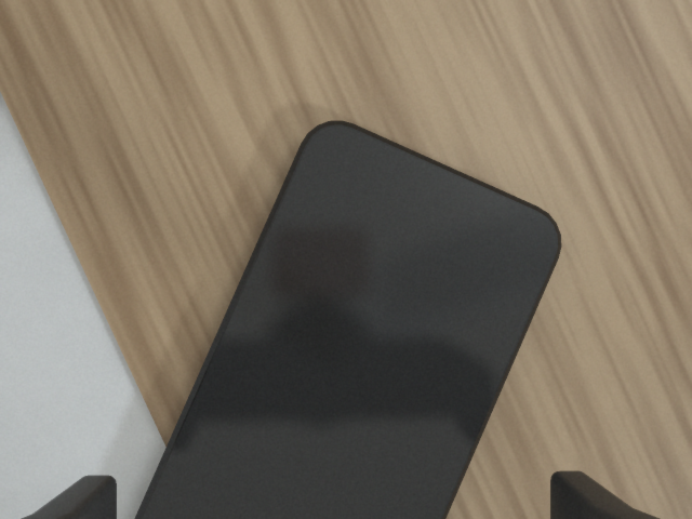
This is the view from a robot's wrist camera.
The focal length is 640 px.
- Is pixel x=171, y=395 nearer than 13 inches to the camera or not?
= yes
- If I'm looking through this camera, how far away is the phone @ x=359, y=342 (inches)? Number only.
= 6.6
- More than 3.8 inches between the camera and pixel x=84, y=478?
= yes
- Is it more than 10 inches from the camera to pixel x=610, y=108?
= no
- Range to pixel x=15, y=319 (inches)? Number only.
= 6.9
